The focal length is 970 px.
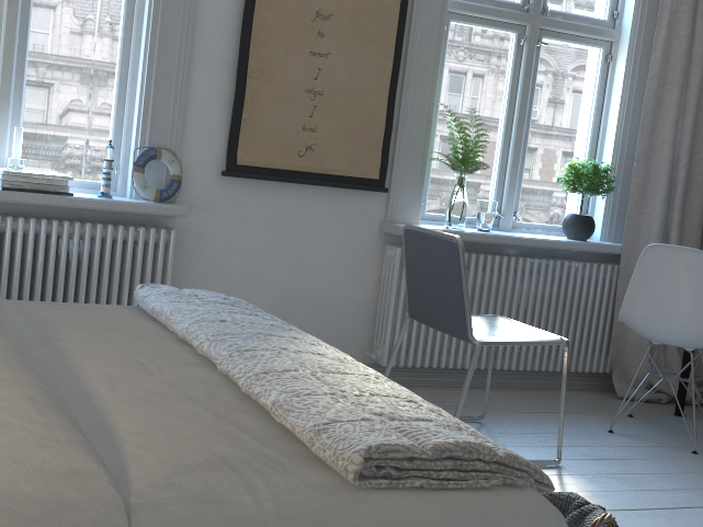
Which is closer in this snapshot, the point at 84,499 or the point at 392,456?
the point at 84,499

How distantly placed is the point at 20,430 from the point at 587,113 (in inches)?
163

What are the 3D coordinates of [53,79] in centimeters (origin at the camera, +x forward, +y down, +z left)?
(387, -75, 121)

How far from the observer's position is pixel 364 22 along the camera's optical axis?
4.25 m

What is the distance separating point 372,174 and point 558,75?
1.21 m

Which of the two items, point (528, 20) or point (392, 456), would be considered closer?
point (392, 456)

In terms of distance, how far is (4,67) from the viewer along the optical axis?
3.74 metres

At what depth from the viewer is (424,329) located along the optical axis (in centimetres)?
448

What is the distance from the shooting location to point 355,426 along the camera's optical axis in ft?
5.05

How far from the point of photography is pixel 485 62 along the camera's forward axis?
4719 millimetres

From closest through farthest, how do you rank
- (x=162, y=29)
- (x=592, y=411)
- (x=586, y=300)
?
(x=162, y=29)
(x=592, y=411)
(x=586, y=300)

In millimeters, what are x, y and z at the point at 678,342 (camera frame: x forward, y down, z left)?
(4090, 321, -1327)

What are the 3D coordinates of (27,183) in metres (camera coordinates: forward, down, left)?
(3.62, -0.31, 1.23)

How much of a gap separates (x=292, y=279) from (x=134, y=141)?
93cm

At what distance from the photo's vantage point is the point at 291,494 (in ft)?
4.52

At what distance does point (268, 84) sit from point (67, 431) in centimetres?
288

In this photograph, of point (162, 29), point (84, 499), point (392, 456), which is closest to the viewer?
point (84, 499)

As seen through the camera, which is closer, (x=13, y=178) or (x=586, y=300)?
(x=13, y=178)

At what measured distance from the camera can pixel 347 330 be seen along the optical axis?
4.47m

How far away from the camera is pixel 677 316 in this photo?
4.05 m

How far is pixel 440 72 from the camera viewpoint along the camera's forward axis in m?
4.60

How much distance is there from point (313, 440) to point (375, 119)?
9.75 feet

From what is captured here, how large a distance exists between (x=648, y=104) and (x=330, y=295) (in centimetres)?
178
